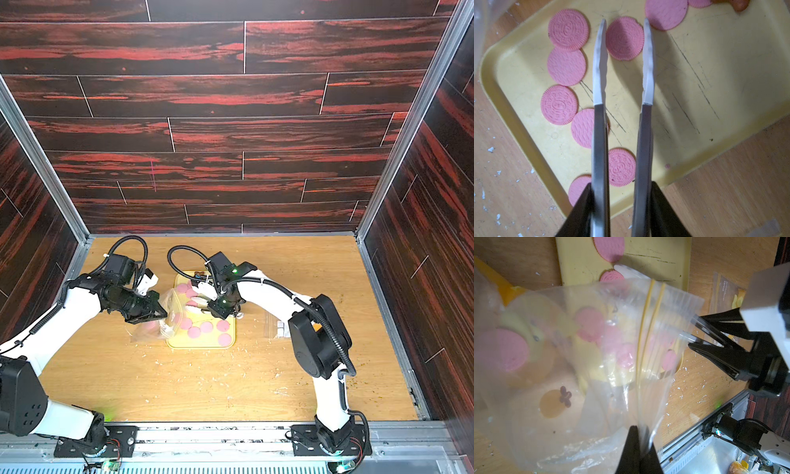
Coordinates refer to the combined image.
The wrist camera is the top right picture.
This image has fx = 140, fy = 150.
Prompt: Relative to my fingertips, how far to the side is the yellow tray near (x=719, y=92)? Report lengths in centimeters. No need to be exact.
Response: Right: 11 cm

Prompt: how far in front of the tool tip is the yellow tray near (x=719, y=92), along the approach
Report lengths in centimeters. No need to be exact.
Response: 9 cm

